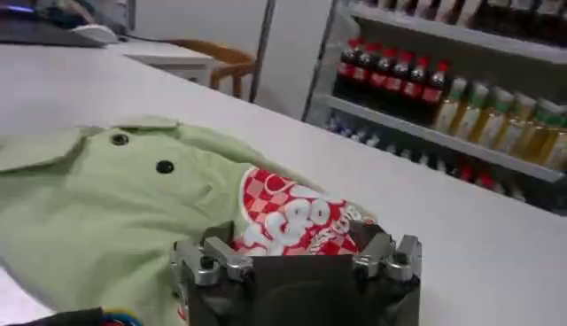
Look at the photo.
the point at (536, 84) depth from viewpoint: 970 mm
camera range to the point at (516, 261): 268 mm
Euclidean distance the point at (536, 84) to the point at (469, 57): 225 mm
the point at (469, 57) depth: 1034 mm
